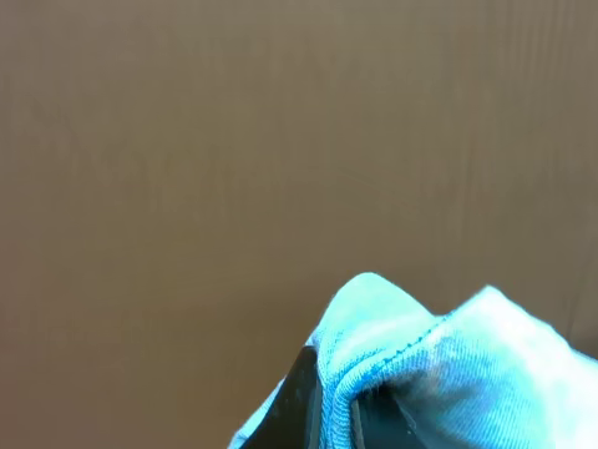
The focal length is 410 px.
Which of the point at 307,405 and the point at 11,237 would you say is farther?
the point at 11,237

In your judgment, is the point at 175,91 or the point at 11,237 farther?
the point at 11,237

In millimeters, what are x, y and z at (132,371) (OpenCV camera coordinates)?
(-162, 144, 411)

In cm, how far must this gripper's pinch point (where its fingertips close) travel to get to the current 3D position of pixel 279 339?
31.0

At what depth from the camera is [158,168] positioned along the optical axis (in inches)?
11.70

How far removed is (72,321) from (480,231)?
1.197ft

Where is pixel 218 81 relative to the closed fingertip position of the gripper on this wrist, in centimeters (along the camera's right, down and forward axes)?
(-5.9, -12.5, 16.8)

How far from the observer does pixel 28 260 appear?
13.26 inches

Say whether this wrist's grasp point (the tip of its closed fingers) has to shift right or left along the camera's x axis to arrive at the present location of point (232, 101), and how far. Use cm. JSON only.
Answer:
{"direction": "left", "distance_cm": 5.1}

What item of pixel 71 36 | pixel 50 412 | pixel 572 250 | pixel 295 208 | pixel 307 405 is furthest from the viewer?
pixel 50 412

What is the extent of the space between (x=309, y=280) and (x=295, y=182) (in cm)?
9.5

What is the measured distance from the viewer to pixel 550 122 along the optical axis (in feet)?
0.941

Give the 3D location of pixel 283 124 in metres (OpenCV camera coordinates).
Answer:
(-0.010, -0.068, 0.279)

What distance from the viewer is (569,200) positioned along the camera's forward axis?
326 mm

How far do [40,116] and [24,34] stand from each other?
5.0 centimetres

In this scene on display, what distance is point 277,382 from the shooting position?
42.8cm

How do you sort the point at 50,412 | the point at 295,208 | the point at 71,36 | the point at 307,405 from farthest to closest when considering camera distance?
the point at 50,412
the point at 295,208
the point at 71,36
the point at 307,405

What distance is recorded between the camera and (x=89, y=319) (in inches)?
14.69

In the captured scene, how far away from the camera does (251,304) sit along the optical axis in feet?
1.207

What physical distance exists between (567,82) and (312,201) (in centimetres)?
20.4

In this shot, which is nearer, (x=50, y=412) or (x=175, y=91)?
(x=175, y=91)

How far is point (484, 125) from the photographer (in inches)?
11.22

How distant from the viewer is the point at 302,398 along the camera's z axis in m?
0.069

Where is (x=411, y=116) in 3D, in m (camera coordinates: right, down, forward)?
(0.080, -0.076, 0.279)

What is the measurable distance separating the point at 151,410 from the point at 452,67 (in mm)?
440

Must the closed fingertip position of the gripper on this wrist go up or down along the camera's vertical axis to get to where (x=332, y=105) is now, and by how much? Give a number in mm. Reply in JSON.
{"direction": "up", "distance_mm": 114}

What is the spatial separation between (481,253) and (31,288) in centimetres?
38.4
